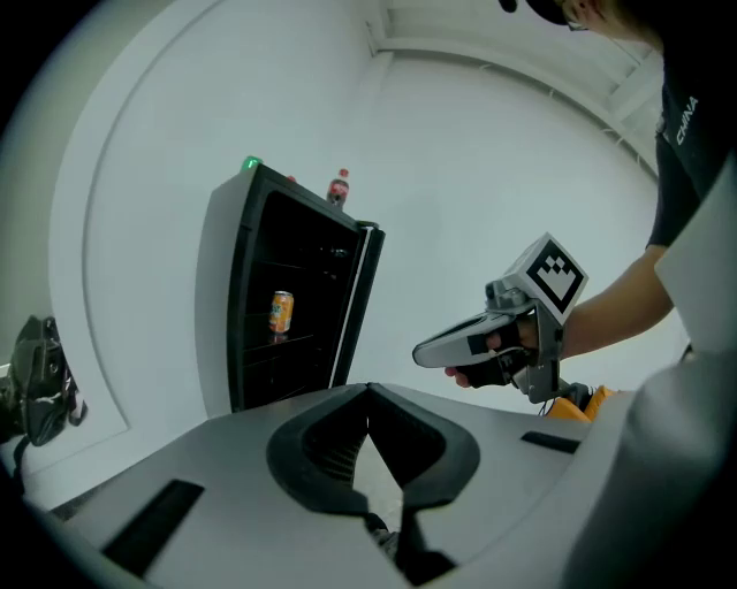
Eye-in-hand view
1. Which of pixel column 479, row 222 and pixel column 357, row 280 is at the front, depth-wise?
pixel column 357, row 280
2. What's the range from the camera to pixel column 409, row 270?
861 millimeters
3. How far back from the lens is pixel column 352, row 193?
901 millimeters
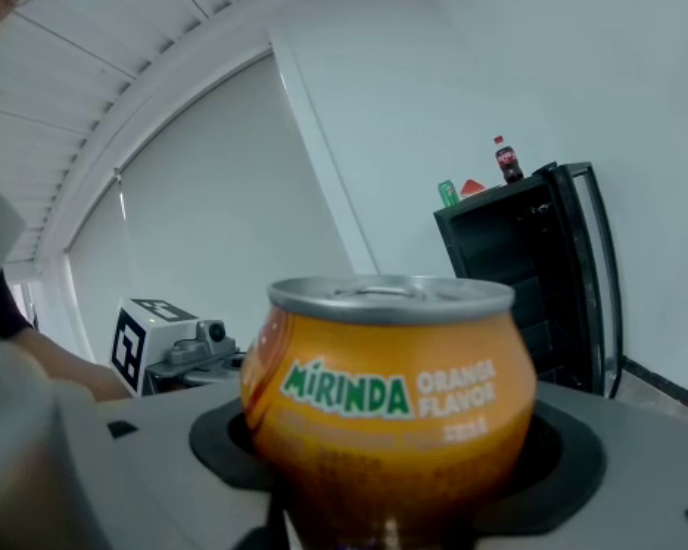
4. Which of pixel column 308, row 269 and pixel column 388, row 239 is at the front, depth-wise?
pixel column 388, row 239
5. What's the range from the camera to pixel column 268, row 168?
1130 millimeters
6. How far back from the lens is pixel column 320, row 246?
1093 millimeters
